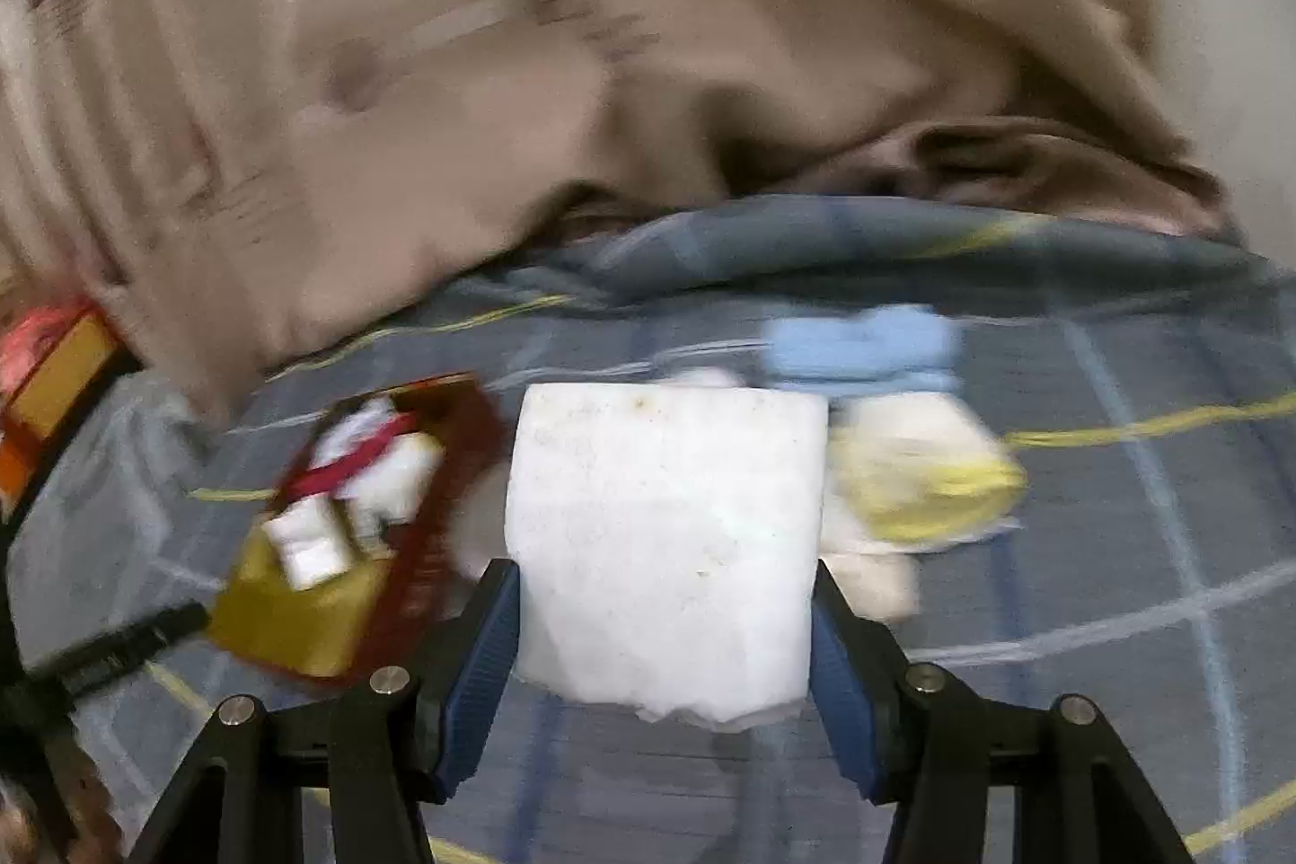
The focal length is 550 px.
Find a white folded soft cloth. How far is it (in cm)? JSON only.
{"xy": [665, 529], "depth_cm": 11.2}
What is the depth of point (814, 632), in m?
0.10
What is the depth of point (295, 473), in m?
0.38
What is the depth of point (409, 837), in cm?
4.6
